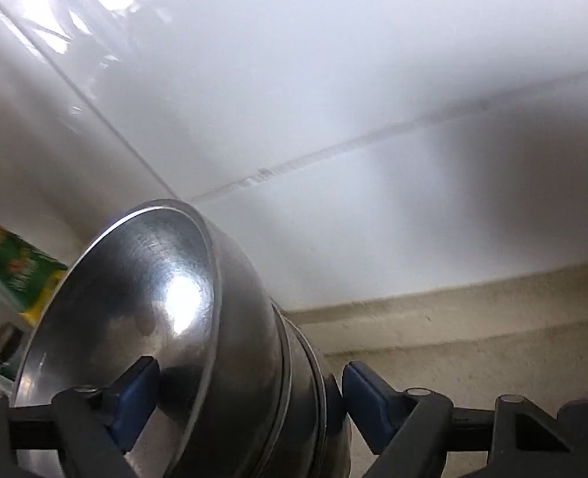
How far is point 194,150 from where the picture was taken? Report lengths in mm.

250 mm.

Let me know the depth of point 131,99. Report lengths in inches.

9.0 in.

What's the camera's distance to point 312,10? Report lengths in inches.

6.8 in.

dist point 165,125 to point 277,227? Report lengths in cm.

9.9 cm.

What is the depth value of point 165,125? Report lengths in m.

0.240 m.

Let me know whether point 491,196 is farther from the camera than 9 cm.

Yes.

